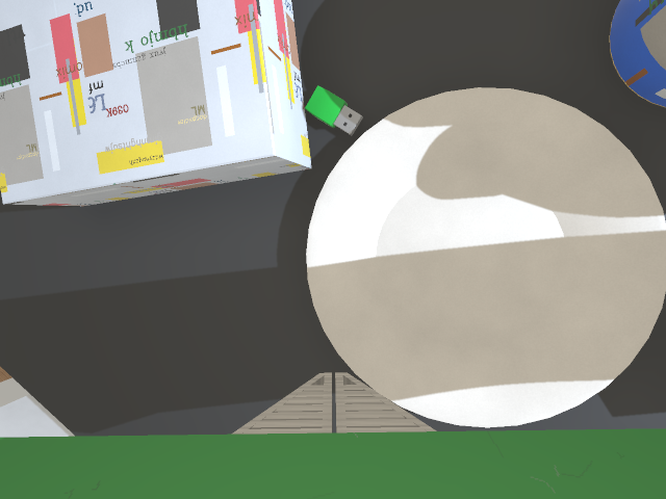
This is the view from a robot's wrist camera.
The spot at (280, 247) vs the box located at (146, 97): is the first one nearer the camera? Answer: No
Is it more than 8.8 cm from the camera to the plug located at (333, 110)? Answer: Yes
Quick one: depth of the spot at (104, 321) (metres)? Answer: 0.285 m
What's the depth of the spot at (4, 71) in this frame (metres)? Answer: 0.219 m
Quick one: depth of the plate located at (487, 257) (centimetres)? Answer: 20.9 cm
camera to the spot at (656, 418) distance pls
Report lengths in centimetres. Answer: 19.8 cm
